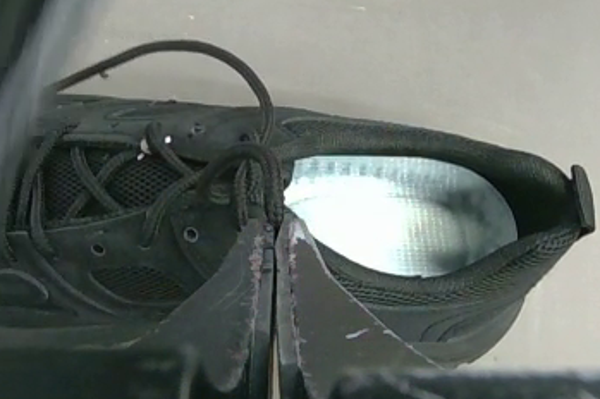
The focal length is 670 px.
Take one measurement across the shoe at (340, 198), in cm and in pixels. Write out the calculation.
Real size ≈ 17.6 cm
Edges: (16, 191), (590, 205)
Size in the image = sqrt((590 - 16)^2 + (205 - 191)^2) = 574 px
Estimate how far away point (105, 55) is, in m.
0.32
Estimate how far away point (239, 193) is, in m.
0.19
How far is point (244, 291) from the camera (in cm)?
10.0
